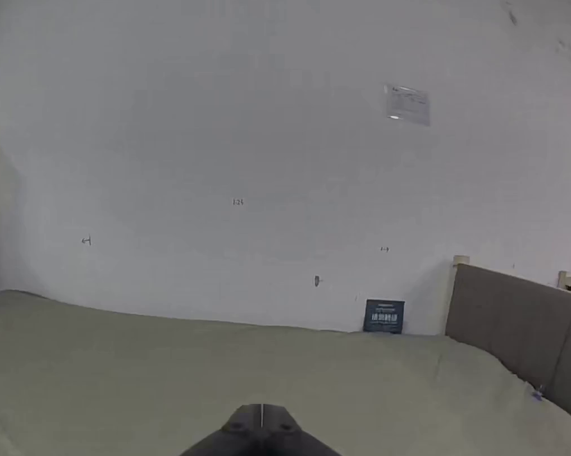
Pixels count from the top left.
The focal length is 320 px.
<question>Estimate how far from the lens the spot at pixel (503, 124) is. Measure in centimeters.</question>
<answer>132.4 centimeters</answer>
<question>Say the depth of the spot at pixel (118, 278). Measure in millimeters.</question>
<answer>1182 millimeters</answer>
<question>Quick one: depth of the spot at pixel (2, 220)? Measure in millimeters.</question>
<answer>1130 millimeters</answer>
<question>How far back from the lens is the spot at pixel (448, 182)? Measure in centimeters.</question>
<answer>129.8 centimeters</answer>
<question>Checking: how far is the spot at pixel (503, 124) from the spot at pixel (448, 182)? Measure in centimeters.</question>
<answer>49.9 centimeters</answer>
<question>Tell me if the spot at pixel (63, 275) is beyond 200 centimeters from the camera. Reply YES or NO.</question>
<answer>NO</answer>
